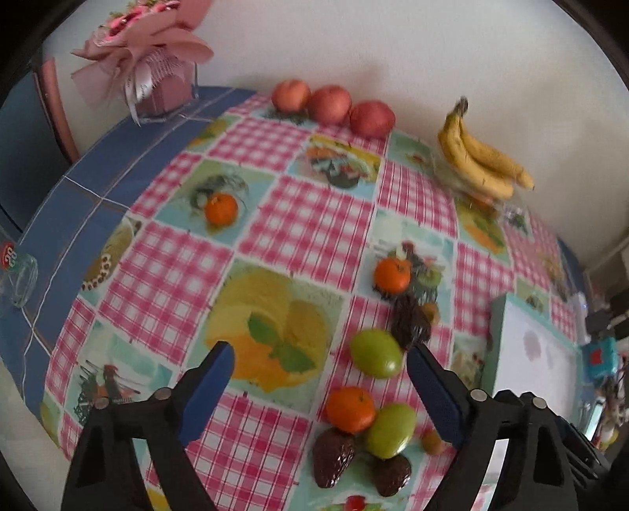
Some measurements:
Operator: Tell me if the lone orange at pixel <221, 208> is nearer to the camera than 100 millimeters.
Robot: Nope.
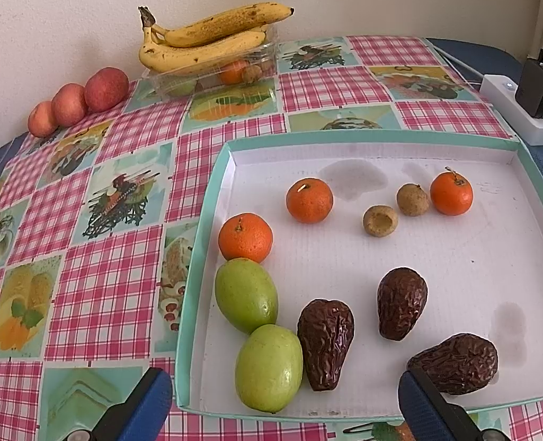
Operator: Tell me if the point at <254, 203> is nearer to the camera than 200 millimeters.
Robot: Nope.
